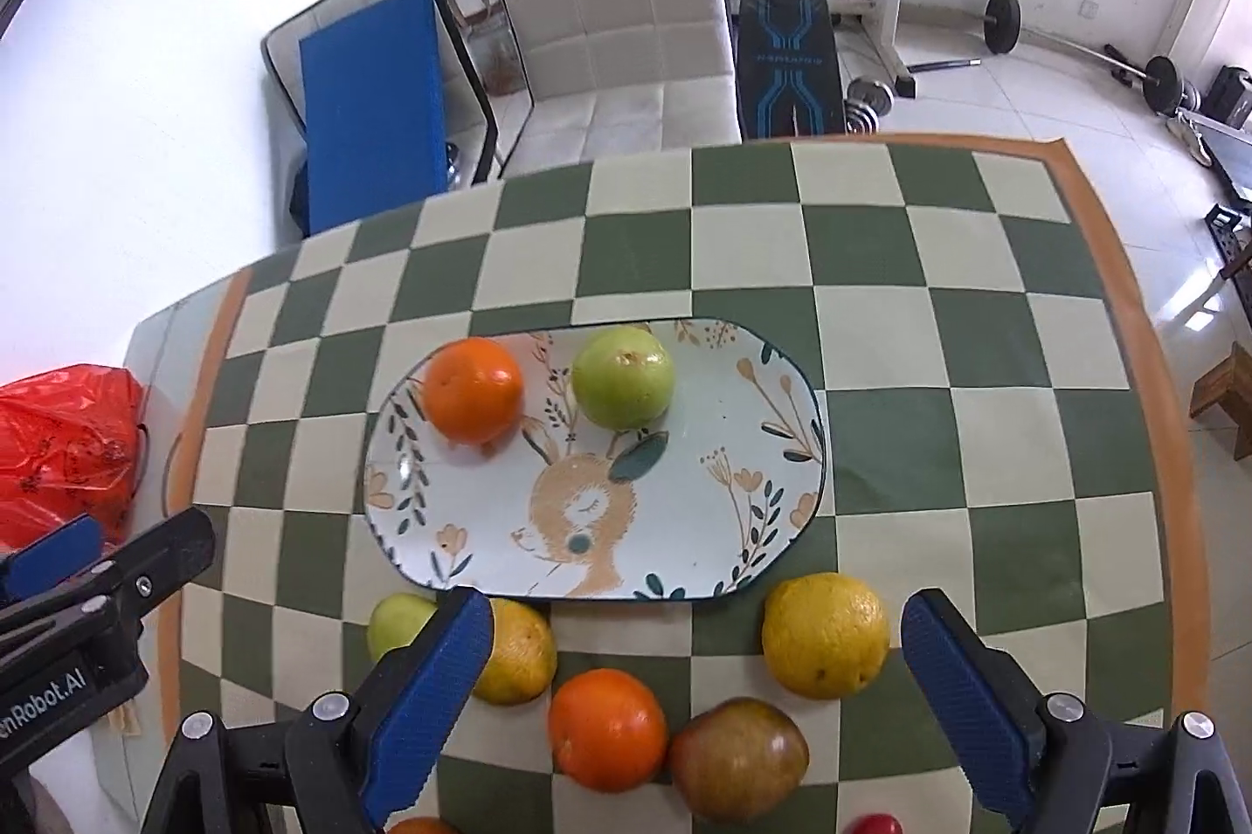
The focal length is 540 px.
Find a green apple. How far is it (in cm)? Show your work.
Position in the image: (623, 373)
Edges: (612, 328), (634, 428)
Size in the image = √((634 − 612)² + (428 − 328)²) = 102 px
Actual size ≈ 5.2 cm
Distance from the camera = focal length × actual size / size in the image = 540 × 5.2 / 102 = 27.5 cm
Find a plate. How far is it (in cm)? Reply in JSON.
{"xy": [570, 506], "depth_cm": 29.5}
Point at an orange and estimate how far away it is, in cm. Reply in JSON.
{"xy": [609, 735], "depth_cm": 21.3}
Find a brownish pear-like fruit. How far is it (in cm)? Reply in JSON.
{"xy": [740, 759], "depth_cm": 20.4}
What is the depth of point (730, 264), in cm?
34.4
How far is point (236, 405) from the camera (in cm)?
36.2
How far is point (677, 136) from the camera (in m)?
0.79
